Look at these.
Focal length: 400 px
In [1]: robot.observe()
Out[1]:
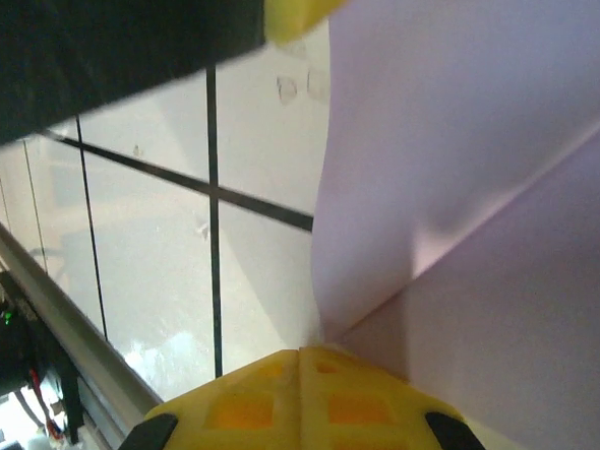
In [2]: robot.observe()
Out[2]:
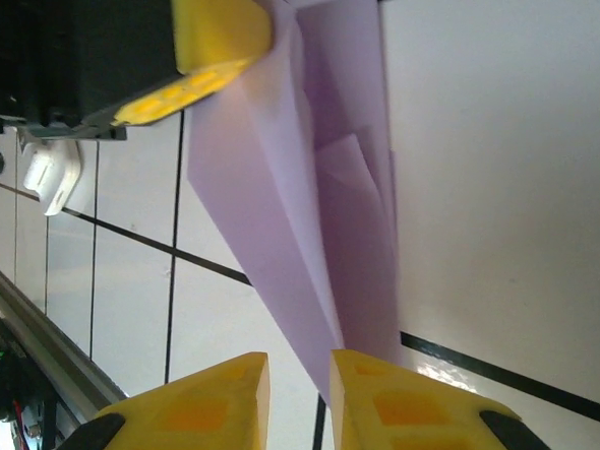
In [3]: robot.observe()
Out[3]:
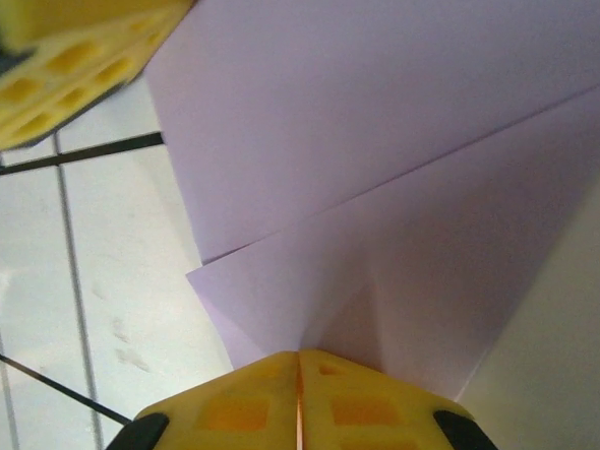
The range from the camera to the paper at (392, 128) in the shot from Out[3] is 76 millimeters.
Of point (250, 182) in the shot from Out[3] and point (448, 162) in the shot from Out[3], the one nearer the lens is point (448, 162) in the shot from Out[3].
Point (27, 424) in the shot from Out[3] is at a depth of 210 millimeters.
